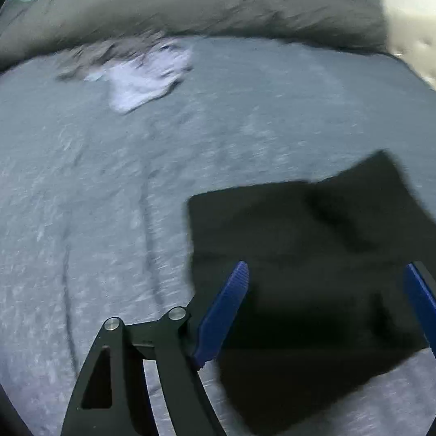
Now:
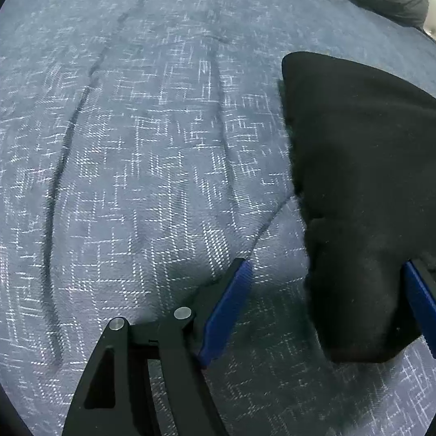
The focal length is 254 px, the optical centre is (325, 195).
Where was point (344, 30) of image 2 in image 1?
[288, 96]
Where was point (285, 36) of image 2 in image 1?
[212, 141]
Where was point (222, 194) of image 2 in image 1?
hidden
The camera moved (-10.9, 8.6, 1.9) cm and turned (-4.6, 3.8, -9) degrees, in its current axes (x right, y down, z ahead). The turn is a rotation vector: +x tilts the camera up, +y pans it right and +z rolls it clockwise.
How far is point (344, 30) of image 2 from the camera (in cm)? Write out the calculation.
Same point in image 1: (288, 96)
Lens distortion: too large to triangulate
Depth: about 43.2 cm
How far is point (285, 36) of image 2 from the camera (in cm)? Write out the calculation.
Same point in image 1: (212, 141)
Lens distortion: too large to triangulate
Depth: about 29.1 cm
